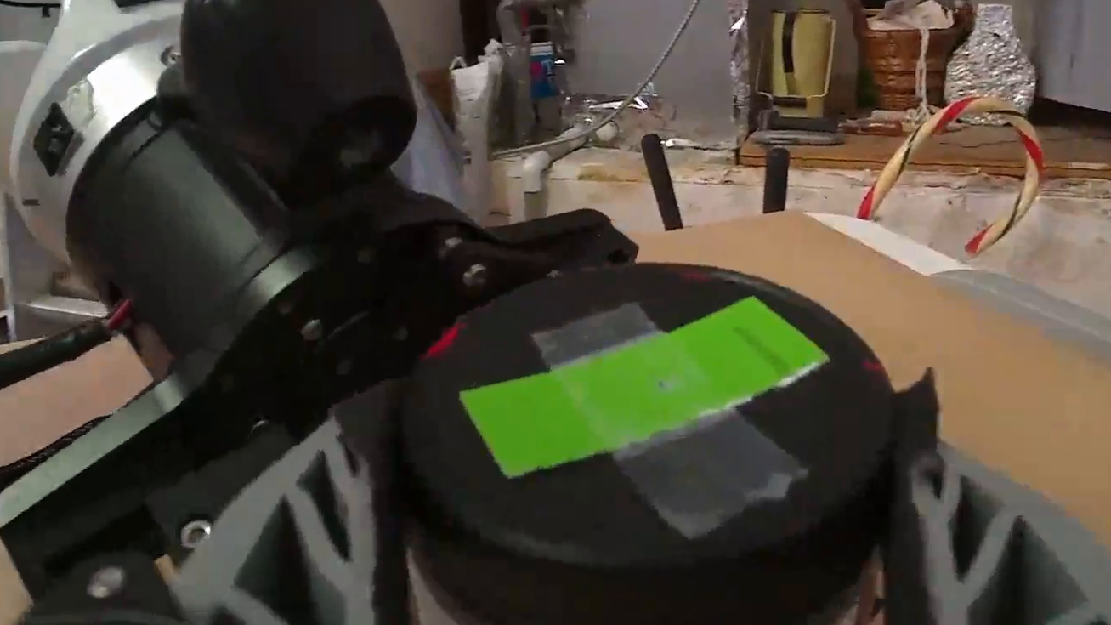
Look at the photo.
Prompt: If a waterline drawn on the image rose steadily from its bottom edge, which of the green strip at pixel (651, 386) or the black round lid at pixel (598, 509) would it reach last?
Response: the green strip

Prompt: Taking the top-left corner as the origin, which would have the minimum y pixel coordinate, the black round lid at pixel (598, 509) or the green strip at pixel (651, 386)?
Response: the green strip

